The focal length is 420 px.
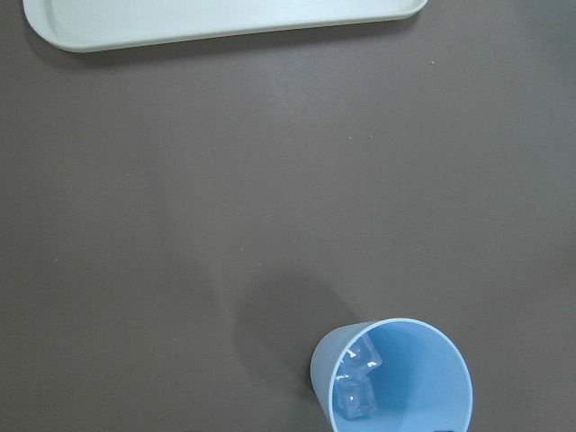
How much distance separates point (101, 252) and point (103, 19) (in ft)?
0.544

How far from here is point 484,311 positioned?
0.313 meters

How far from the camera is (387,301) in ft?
0.988

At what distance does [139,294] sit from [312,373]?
0.402 ft

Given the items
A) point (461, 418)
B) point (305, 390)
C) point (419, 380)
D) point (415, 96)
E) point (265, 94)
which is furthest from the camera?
point (415, 96)

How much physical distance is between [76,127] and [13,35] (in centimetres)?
7.9

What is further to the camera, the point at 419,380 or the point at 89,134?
the point at 89,134

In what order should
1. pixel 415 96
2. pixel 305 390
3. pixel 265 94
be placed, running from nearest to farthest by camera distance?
pixel 305 390, pixel 265 94, pixel 415 96

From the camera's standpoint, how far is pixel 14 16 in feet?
0.944

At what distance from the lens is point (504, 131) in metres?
0.344

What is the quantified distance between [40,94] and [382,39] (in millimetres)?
256

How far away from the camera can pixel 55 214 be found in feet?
0.889

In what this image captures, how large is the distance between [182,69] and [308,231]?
0.148 meters

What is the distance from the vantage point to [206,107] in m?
0.302

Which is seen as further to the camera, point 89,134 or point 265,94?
point 265,94

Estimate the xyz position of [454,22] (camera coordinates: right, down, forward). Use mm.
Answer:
(141, -166, 354)

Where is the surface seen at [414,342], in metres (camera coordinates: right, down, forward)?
(0.073, 0.072, 0.244)

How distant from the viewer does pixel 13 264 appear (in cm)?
26.2

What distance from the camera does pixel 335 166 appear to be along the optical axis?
12.27 inches

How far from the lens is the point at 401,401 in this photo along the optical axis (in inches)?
10.23

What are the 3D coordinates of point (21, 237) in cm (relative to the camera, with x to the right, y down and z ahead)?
(-17.0, 1.2, 26.5)

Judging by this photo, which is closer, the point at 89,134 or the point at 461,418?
the point at 461,418

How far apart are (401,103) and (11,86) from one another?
28.0 cm
